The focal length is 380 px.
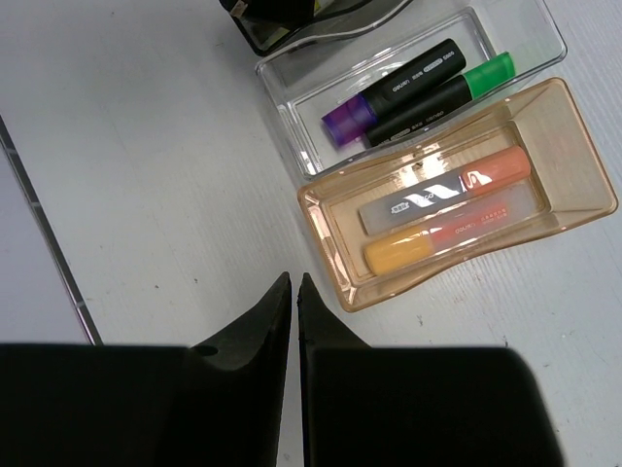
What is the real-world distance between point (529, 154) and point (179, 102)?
267mm

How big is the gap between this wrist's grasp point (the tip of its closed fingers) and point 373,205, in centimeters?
14.2

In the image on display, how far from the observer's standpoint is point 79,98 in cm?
31.9

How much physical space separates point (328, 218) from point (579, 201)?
0.161m

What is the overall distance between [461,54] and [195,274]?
0.254m

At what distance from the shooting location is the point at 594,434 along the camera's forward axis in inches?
10.38

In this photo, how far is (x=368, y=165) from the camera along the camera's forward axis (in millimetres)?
230

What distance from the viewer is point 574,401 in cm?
26.5

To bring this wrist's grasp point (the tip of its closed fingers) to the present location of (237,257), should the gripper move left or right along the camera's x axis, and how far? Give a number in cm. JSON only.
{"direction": "left", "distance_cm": 5.2}

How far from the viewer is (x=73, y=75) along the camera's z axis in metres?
0.320

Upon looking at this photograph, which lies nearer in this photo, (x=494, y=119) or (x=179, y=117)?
(x=494, y=119)

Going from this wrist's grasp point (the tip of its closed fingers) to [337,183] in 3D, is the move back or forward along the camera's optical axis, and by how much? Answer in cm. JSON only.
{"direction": "forward", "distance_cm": 13.4}

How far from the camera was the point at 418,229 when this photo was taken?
26.3 cm

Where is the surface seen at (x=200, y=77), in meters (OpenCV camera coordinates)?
(-0.088, -0.129, 0.302)

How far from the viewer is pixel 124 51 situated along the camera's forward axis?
312 millimetres

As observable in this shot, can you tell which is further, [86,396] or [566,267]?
[566,267]

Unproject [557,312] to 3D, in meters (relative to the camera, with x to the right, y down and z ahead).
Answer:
(0.174, 0.052, 0.266)

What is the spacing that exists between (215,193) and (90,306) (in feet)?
0.485

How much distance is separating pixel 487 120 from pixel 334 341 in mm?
244

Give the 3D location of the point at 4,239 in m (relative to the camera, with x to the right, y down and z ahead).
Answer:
(-0.270, 0.000, 0.331)

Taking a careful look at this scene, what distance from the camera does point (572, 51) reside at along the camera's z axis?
10.24 inches

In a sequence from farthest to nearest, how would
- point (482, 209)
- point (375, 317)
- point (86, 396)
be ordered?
point (375, 317) > point (482, 209) > point (86, 396)

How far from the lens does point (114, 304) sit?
1.047 feet

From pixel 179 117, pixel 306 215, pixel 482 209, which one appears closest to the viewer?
pixel 306 215

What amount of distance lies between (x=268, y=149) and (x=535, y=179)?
19.4 cm

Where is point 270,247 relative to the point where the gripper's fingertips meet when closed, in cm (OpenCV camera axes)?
(-2.5, -1.0, 14.7)

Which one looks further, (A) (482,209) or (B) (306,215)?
(A) (482,209)
